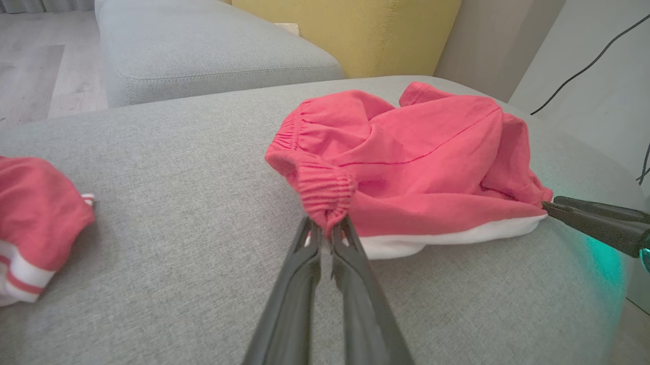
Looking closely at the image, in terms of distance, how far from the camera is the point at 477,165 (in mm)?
186

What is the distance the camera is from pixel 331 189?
0.100 meters

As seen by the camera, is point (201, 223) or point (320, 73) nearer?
point (201, 223)

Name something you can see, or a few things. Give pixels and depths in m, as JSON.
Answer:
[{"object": "yellow cushion", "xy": [355, 30], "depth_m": 0.680}, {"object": "gathered waistband", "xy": [325, 189], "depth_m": 0.101}]

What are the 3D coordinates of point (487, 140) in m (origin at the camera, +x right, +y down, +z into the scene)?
(0.128, -0.042, 0.192)

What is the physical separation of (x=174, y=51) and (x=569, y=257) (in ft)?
2.326

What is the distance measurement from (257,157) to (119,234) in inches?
4.52

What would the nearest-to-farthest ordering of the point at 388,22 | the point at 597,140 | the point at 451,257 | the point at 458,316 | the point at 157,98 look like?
the point at 458,316
the point at 451,257
the point at 157,98
the point at 388,22
the point at 597,140

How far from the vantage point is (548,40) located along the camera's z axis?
772 mm

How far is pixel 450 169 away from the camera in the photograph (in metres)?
0.180

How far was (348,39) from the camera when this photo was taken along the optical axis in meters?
0.710

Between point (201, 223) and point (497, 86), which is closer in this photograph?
point (201, 223)

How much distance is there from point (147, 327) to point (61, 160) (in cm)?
17.5

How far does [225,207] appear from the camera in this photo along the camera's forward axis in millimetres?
177

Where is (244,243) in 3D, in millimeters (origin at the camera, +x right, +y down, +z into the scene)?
(-52, 32, 159)

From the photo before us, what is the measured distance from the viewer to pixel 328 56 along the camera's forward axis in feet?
2.339

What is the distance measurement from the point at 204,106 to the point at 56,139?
0.463 feet

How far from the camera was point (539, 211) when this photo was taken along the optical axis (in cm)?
20.0
